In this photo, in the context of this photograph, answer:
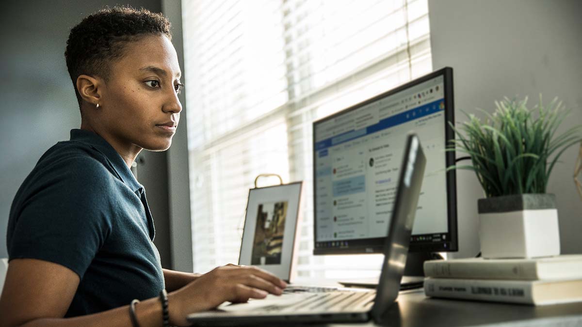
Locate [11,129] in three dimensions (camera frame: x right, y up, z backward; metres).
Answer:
(-1.59, 0.19, -3.19)

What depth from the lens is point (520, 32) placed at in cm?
117

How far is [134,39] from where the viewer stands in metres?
1.33

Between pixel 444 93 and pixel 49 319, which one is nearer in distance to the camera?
pixel 49 319

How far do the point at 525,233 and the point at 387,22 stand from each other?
1105 millimetres

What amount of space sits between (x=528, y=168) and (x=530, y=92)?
38 cm

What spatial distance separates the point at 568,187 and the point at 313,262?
1266 mm

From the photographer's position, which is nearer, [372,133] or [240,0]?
[372,133]

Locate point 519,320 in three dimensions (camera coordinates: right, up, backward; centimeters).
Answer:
(25, -17, -61)

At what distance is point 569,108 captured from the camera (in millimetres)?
1062

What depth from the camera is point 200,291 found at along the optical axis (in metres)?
0.87

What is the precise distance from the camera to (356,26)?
1926mm

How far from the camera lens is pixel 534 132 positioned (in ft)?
2.73

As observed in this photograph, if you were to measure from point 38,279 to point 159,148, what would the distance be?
0.56m

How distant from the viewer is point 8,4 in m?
3.24

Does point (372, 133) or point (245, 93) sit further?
point (245, 93)

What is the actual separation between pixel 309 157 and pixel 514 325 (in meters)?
1.63

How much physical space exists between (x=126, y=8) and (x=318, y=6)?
83 centimetres

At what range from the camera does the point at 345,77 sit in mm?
1976

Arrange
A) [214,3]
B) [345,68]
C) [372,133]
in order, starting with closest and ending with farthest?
[372,133]
[345,68]
[214,3]

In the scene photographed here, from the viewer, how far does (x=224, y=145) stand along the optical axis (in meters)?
3.00

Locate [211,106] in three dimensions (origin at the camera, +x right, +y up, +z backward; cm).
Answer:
(-45, 32, -317)

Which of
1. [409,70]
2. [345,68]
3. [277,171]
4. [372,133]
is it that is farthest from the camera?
[277,171]
